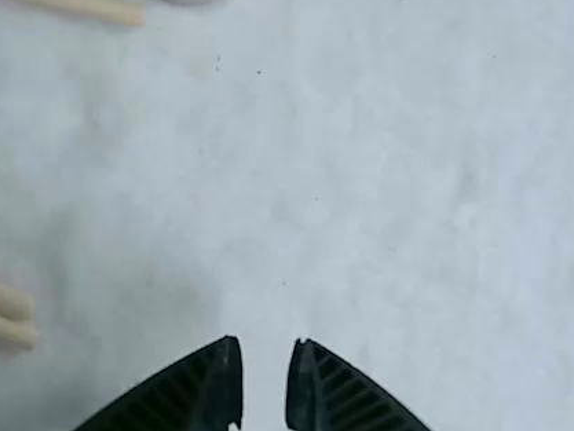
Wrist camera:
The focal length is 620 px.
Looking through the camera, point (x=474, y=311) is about 0.17 meters away.
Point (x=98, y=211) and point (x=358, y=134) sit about 0.07 meters from each other.
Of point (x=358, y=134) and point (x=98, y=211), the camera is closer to point (x=98, y=211).
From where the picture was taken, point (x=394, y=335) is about 0.16 meters away.
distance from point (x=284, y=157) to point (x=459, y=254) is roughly 0.06 meters
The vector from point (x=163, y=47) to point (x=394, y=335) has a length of 0.09 meters.
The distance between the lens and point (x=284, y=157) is 0.16 meters.
